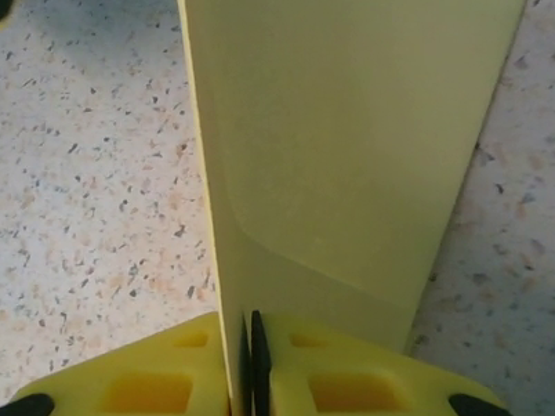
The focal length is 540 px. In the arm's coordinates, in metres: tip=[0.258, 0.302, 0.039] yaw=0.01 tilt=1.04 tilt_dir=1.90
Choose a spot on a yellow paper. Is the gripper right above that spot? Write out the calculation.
Yellow paper: pixel (352, 0)
Where the gripper would land: (315, 357)
Gap right in the picture ~ 0.020 m
Gap up in the picture ~ 0.087 m
Picture right, in the arm's axes = (cos(yaw), sin(yaw)) = (cos(0.01), sin(0.01)) = (1.000, 0.010)
Picture up, in the arm's axes = (-sin(yaw), cos(yaw)) = (-0.010, 1.000)
Move = gap right * picture right + gap up * picture up = 0.020 * (1.000, 0.010) + 0.087 * (-0.010, 1.000) = (0.019, 0.087) m
Goal = tip + move = (0.258, 0.302) + (0.019, 0.087) = (0.277, 0.389) m
Distance to move = sqrt(0.019**2 + 0.087**2) = 0.089 m
Lined up (within 0.02 m)? 0.089 >= 0.02, so no
